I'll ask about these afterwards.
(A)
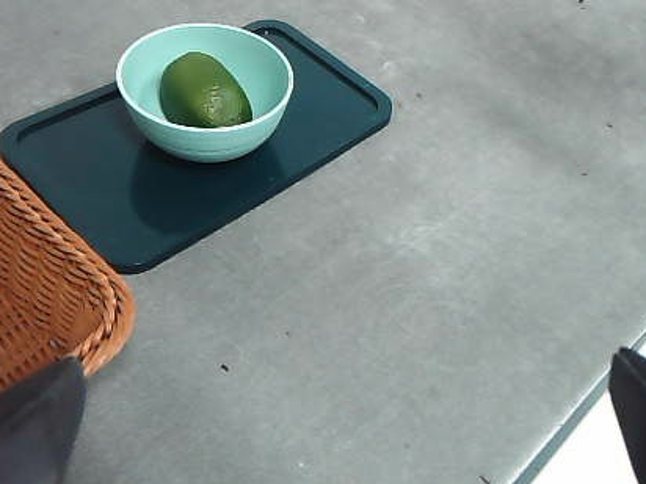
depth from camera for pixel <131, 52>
508 mm.
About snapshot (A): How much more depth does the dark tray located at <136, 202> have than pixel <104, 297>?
124 mm.
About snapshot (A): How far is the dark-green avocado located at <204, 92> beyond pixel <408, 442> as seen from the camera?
98 mm.
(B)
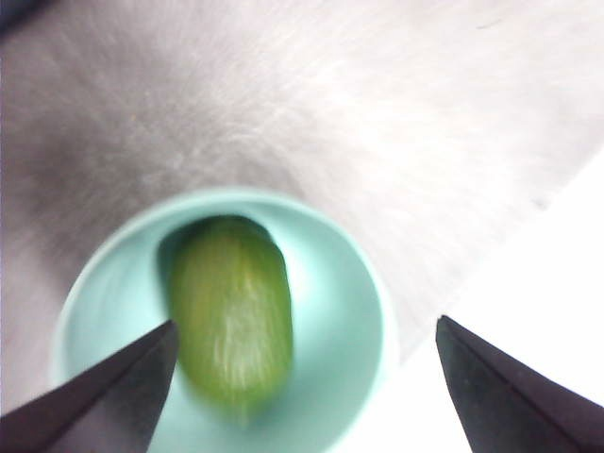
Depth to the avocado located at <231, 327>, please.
157 mm.
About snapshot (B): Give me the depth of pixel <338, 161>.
220 mm.
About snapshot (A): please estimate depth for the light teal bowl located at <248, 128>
488 mm.
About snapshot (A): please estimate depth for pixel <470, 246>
500 mm.
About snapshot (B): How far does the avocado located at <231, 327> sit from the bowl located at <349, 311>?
55 mm.
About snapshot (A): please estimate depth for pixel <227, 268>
468 mm.
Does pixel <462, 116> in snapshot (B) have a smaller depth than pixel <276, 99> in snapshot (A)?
Yes.
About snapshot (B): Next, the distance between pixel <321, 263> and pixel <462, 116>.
121 mm.
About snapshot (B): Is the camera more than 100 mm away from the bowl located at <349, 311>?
Yes.
